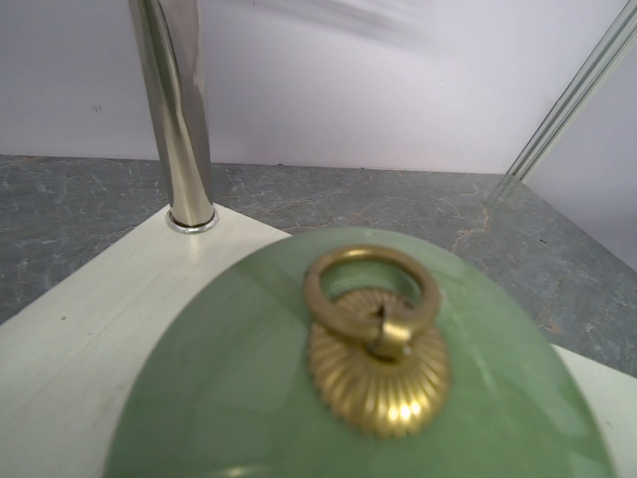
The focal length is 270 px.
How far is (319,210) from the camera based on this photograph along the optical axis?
33.2cm

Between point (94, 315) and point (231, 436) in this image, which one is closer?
point (231, 436)

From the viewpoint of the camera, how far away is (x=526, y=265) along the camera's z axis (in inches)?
13.86

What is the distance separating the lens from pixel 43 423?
0.105 meters

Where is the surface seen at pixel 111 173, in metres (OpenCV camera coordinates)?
(-0.213, -0.064, 0.297)

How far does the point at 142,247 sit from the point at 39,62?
0.244m

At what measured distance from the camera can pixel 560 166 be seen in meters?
0.547

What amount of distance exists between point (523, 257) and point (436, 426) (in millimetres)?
381

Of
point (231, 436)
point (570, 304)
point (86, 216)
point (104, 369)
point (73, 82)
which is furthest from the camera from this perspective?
point (570, 304)

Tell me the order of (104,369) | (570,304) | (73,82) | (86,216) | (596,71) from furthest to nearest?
1. (596,71)
2. (570,304)
3. (73,82)
4. (86,216)
5. (104,369)

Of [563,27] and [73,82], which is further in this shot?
[563,27]

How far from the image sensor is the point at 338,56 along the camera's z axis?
34.4cm

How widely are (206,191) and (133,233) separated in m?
0.047

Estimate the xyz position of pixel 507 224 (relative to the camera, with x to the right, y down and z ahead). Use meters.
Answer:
(0.317, -0.023, 0.420)

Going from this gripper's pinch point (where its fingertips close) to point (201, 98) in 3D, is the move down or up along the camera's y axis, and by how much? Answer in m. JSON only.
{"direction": "up", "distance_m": 0.117}

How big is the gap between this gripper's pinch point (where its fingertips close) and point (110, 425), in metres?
0.088

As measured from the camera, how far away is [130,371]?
0.121 m

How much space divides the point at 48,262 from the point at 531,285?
0.490 m

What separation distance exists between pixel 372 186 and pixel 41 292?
1.171 feet

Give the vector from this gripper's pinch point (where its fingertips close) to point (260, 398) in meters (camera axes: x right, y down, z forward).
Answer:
(-0.029, 0.005, 0.005)

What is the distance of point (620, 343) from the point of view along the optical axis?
28.5 cm

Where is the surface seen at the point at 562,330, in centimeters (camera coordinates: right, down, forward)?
(27.8, 9.7, 28.1)

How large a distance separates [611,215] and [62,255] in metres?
0.818

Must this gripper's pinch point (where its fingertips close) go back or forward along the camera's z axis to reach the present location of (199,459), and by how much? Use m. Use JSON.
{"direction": "back", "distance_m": 0.029}

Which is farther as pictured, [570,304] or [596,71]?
[596,71]

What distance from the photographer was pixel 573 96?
50.3cm

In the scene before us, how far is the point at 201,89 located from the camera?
0.462 ft
